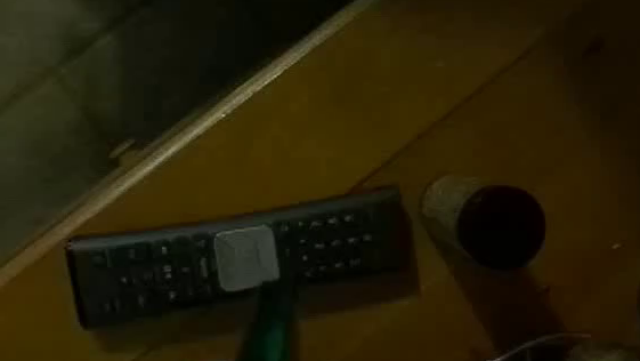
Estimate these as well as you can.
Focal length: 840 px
Order point (66, 87) and point (234, 286) by distance to the camera: which is closest?

point (234, 286)

Looking at this photo, would you say point (455, 359) is nearer to the camera than point (155, 79)?

yep

I want to know how far point (135, 25) is from the camera.

about 4.4 feet

